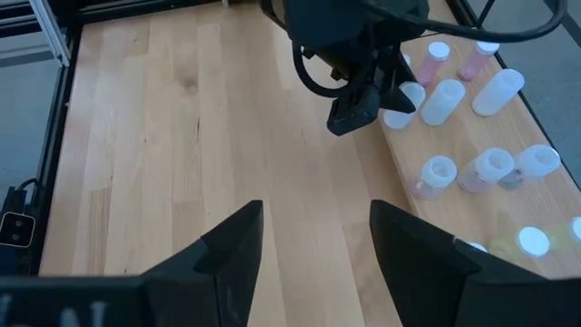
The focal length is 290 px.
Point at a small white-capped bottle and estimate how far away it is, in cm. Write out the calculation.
Position in the image: (503, 87)
Edges: (487, 83), (507, 102)
Size in pixels = √((507 − 487)² + (102 − 83)²) = 28 px
Actual size ≈ 3.3 cm
Distance = focal length × actual size / size in pixels = 290 × 3.3 / 28 = 34.2 cm
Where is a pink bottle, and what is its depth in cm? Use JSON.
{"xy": [485, 49], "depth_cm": 37.3}
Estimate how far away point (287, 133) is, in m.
0.466
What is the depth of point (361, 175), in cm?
42.8
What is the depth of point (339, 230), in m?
0.398
